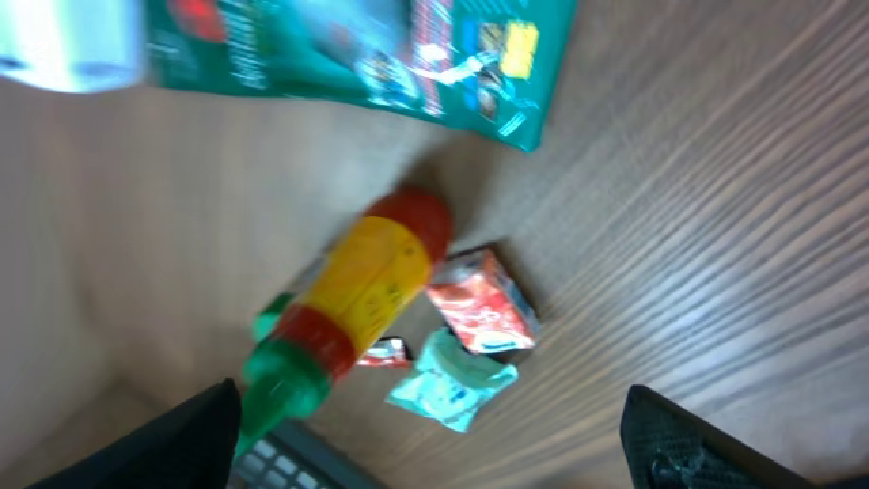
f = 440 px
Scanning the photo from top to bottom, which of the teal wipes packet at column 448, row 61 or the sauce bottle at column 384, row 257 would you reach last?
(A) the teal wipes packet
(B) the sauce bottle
B
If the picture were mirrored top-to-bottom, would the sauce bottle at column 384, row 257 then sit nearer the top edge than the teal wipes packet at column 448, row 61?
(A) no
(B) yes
B
